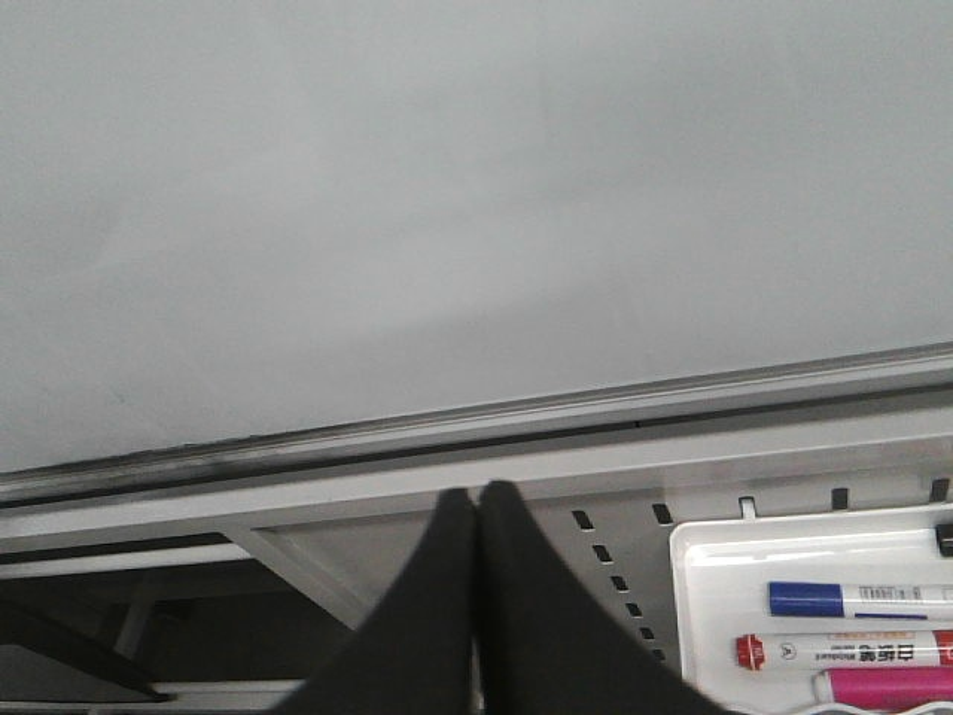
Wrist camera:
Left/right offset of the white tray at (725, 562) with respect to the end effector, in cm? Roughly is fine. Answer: Close to 12 centimetres to the right.
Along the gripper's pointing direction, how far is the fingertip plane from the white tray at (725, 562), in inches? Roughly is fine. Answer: About 8 inches, forward only.
